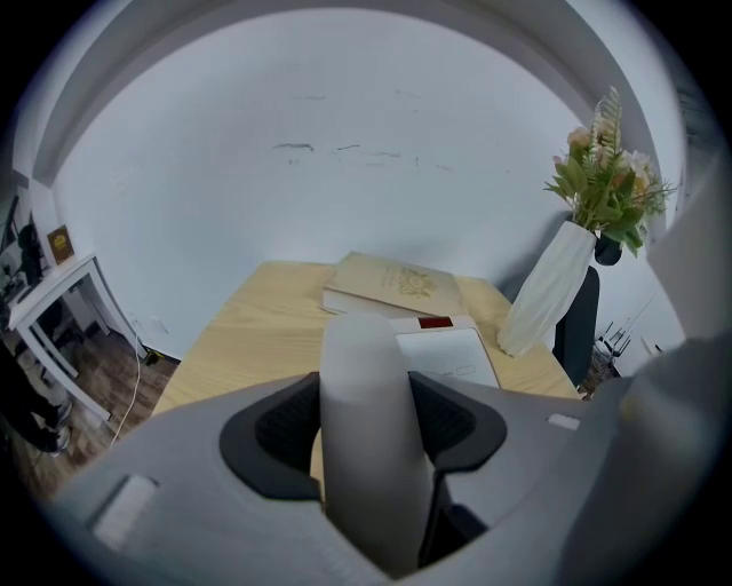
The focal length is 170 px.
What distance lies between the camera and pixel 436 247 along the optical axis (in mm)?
396

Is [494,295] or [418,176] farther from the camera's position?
[494,295]

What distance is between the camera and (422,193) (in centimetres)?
32.9

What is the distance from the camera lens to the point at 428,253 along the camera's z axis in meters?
0.40

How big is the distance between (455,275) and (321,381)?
0.45 meters

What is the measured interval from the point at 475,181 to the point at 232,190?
0.54 m

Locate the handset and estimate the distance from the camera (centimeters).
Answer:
[367,434], 7.6 centimeters

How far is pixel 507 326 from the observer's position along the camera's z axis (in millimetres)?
230

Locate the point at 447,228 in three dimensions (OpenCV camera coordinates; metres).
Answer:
(0.190, -0.147, 0.370)

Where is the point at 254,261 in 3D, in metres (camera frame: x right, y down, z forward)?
(-0.288, -0.076, 0.397)

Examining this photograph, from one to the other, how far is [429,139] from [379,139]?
0.10m

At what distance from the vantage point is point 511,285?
0.46 m

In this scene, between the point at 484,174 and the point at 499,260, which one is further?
the point at 499,260

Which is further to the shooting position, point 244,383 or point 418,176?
point 418,176

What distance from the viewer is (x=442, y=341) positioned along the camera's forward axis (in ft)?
0.53

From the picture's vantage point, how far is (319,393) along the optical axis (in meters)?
0.09

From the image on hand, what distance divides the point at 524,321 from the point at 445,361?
0.544 ft

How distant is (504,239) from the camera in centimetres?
38.4
